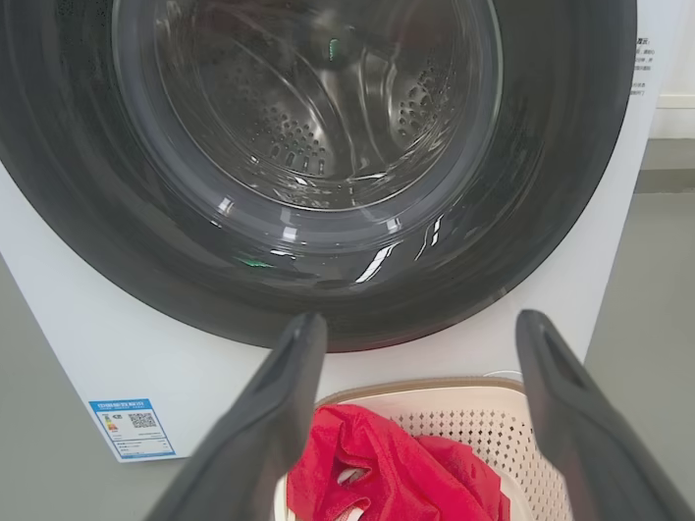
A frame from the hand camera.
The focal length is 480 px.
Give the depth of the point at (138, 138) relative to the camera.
40.2 cm.

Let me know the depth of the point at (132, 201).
40.2 cm.

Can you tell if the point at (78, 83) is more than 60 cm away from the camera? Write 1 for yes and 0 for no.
0

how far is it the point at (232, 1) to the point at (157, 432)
48.3 cm.

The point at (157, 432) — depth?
60.5 cm.

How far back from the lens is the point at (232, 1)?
36.4 cm.

